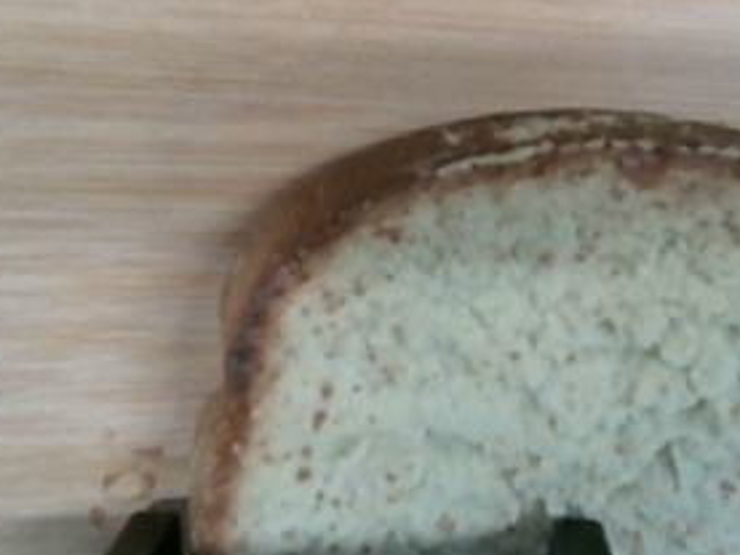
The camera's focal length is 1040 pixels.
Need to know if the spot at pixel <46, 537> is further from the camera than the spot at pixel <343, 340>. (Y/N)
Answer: Y
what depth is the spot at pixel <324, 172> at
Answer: I'd say 14.8 centimetres.
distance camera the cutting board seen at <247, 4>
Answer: 14.0 centimetres from the camera.
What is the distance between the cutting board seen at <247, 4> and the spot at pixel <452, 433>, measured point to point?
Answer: Best guess: 6.5 centimetres.
